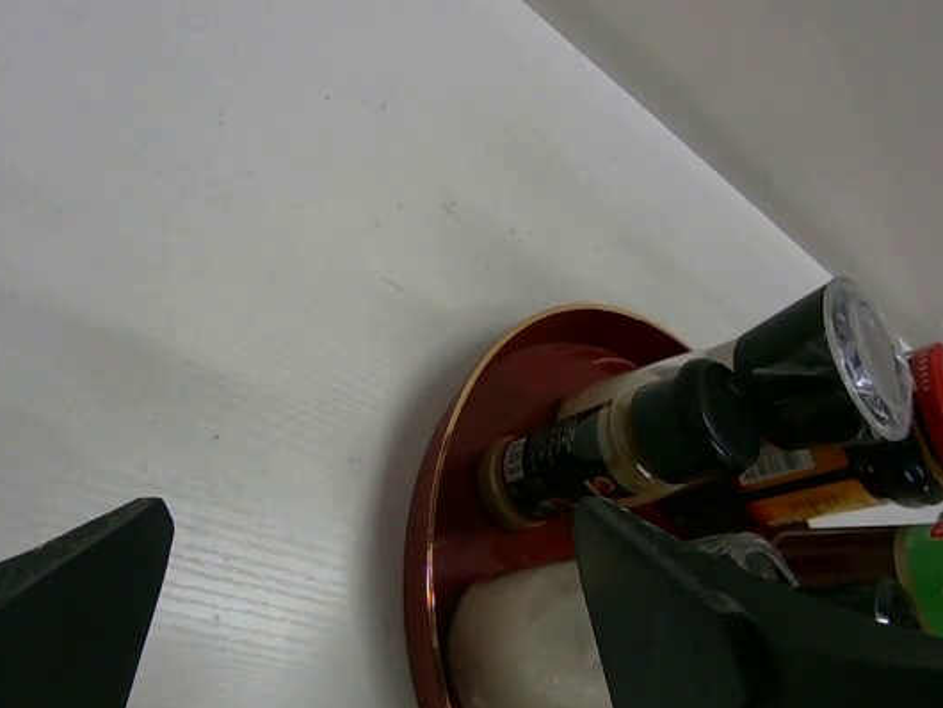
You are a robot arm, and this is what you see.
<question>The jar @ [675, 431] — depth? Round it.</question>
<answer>22 cm.</answer>
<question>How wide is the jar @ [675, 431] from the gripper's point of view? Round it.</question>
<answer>4 cm.</answer>
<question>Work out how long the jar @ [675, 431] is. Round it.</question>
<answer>11 cm.</answer>
